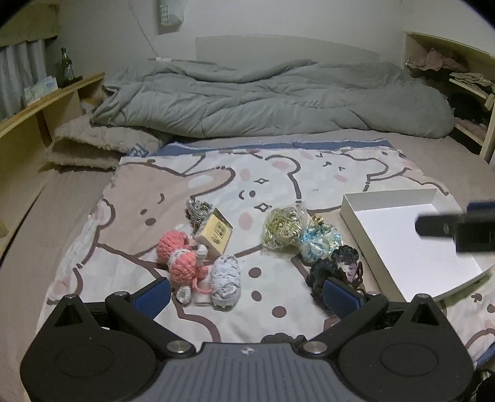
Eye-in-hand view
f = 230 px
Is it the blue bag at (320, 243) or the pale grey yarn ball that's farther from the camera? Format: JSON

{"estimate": "blue bag"}

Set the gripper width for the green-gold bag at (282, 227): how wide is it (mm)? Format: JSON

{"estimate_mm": 82}

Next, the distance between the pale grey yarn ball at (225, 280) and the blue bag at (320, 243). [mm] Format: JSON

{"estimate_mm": 176}

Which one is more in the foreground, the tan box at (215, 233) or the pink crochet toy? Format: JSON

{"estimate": "pink crochet toy"}

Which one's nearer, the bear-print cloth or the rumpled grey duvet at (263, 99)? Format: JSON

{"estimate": "bear-print cloth"}

